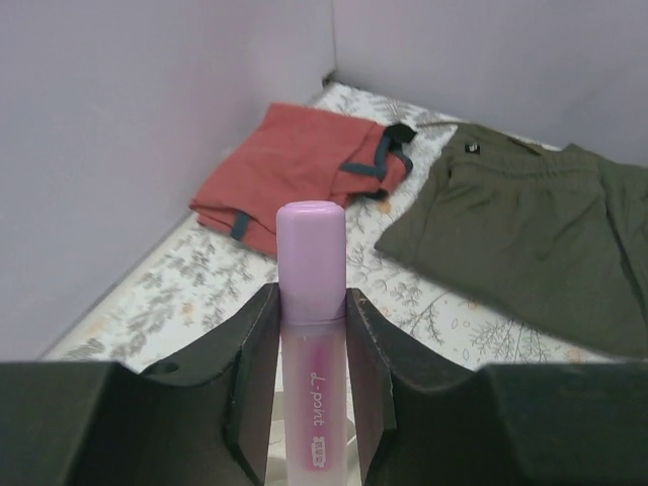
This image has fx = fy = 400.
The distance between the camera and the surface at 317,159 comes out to 50 cm.
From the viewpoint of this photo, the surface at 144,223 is 47 cm away.
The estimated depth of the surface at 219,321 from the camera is 41 cm.
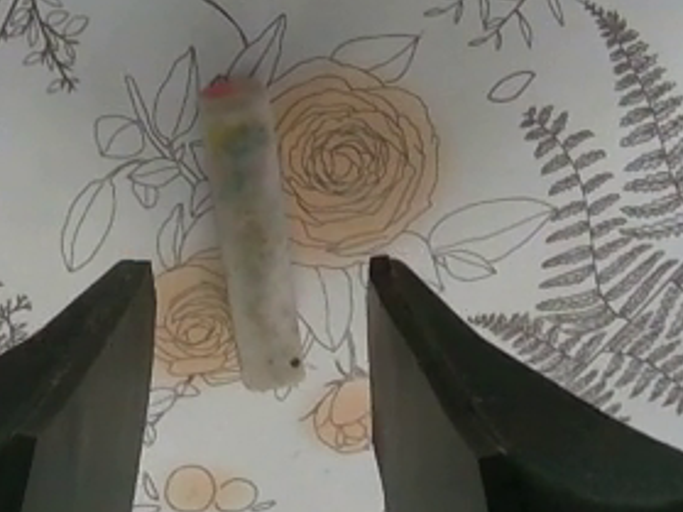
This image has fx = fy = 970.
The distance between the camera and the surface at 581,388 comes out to 22 cm.
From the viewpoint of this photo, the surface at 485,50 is 18 cm away.
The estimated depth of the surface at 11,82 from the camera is 17 cm.
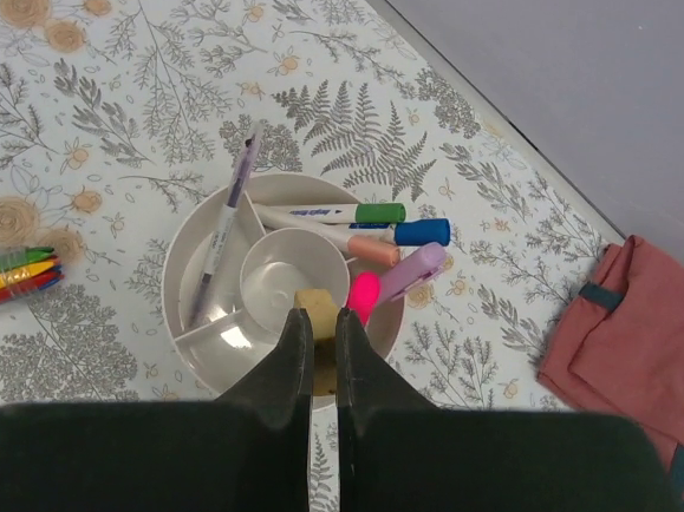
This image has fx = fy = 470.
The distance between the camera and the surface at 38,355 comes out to 32 cm.
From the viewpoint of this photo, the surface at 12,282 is 30 cm away.
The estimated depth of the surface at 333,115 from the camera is 42 cm.
